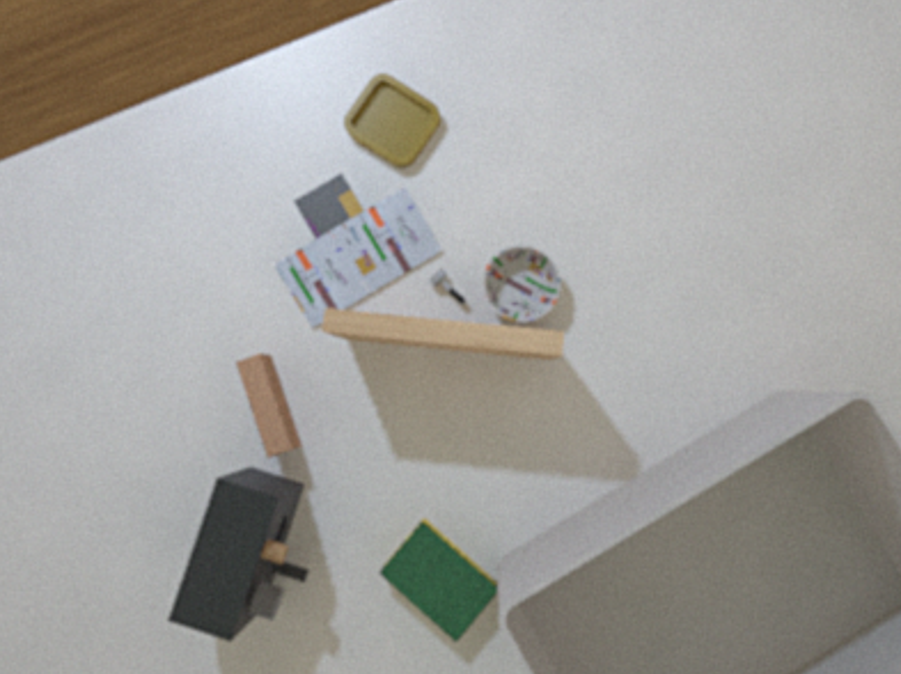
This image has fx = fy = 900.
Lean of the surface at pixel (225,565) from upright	90°
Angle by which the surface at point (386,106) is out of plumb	90°
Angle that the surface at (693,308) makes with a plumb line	90°
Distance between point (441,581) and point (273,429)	21.6 cm
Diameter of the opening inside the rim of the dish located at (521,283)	7.2 cm
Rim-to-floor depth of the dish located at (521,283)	2.9 cm
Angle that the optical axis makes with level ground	86°
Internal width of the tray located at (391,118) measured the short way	6.0 cm
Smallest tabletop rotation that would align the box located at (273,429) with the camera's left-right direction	70°
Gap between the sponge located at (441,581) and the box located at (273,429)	13.9 cm
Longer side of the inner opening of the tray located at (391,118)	6.9 cm
